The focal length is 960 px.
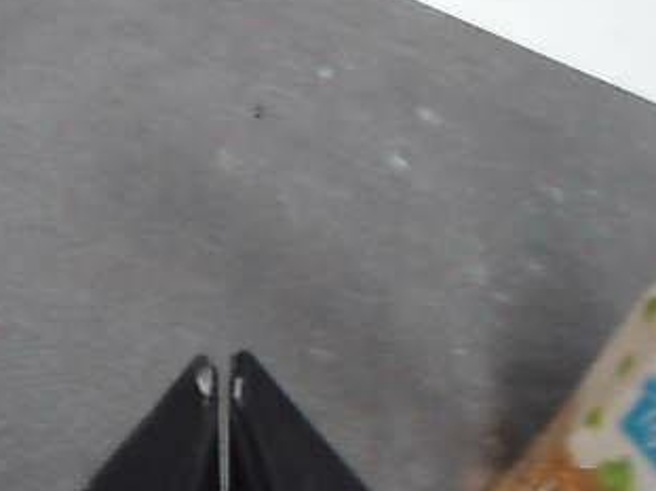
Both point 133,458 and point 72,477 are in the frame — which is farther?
point 72,477

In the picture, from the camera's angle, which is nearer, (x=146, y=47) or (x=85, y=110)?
(x=85, y=110)

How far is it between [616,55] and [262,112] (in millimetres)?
344

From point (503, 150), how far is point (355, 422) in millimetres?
263

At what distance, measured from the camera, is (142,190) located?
36.9cm

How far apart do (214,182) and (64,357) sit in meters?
0.127

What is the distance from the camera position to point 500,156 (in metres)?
0.535

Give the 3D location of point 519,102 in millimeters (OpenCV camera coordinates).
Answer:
(121, -91, 616)

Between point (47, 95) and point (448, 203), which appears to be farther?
point (448, 203)

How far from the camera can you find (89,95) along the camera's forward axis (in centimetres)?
40.7

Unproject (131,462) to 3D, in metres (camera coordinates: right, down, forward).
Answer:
(-0.019, 0.021, 0.094)

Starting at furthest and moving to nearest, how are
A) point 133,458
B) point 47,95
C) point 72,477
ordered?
point 47,95
point 72,477
point 133,458

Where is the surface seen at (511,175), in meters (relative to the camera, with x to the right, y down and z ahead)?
(0.096, -0.037, 0.519)

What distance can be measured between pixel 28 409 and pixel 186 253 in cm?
9.8

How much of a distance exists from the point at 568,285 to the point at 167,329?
0.211 meters

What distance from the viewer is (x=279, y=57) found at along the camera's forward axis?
0.518 metres

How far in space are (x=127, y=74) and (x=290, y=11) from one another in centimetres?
17.4

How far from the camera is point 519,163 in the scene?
1.763ft

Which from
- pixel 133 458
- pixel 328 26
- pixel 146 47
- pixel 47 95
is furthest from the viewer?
pixel 328 26

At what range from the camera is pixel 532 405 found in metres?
0.371

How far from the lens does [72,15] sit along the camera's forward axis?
0.460 metres

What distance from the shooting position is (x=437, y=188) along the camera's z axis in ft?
1.552

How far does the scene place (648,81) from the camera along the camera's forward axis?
71.0 cm
